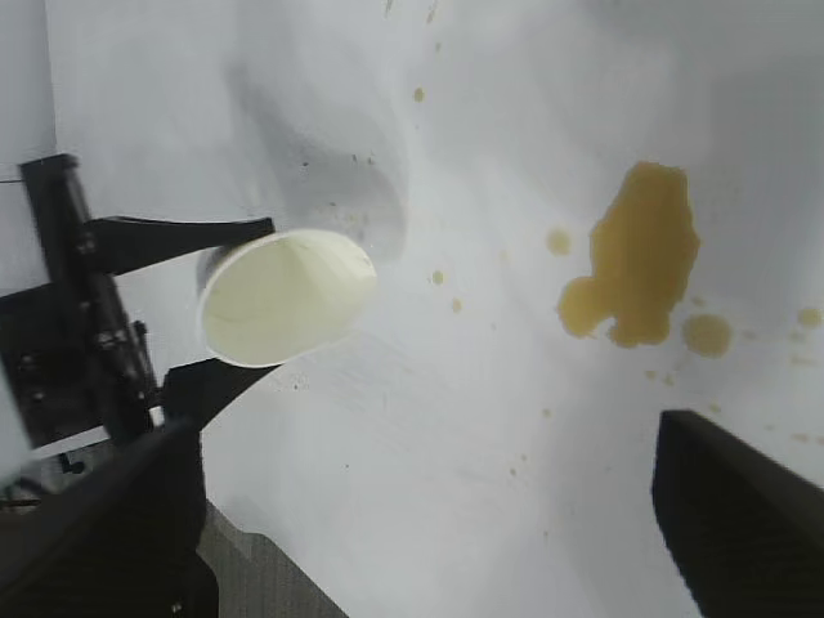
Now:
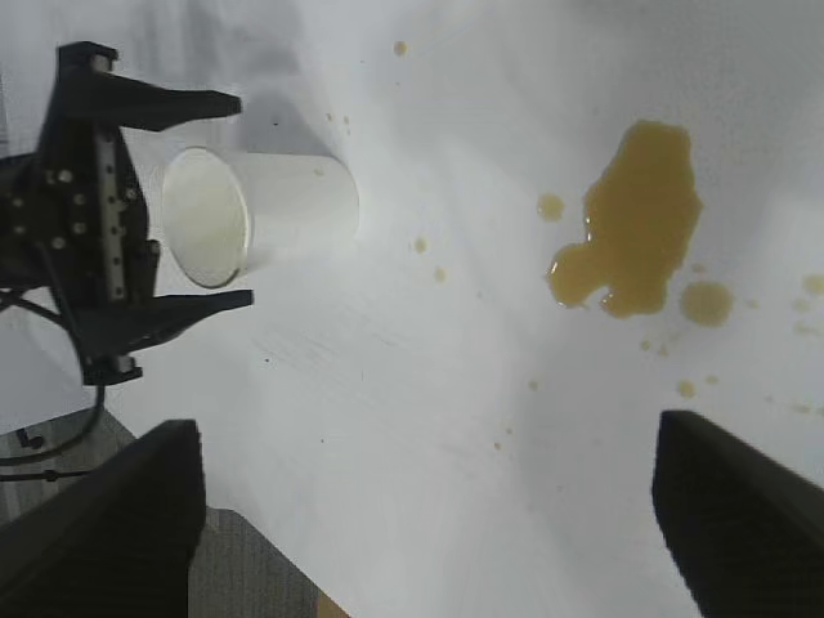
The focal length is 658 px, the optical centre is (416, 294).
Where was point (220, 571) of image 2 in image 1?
[253, 600]
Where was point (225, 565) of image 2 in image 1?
[258, 595]
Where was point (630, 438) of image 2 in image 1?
[639, 465]
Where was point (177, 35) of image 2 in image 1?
[215, 83]
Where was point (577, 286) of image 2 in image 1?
[585, 317]
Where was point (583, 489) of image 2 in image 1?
[596, 516]
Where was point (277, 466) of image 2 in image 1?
[305, 491]
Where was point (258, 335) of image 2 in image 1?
[287, 363]
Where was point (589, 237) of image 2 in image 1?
[595, 271]
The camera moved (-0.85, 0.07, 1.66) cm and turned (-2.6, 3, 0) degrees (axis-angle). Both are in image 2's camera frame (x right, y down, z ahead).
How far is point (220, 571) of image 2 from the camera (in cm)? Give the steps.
In image 1: (253, 600)
Lens distortion: small
Corrected for the turn = (253, 600) rotated by (2.6, -3, 0) degrees = (220, 568)
Disparity in y = 568 − 571 = -3 px, too small to triangulate
Estimated depth ≈ 204.8 cm
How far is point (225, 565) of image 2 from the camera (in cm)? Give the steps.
In image 1: (258, 595)
Lens distortion: small
Corrected for the turn = (258, 595) rotated by (2.6, -3, 0) degrees = (225, 563)
Disparity in y = 563 − 565 = -2 px, too small to triangulate
Estimated depth ≈ 202.0 cm
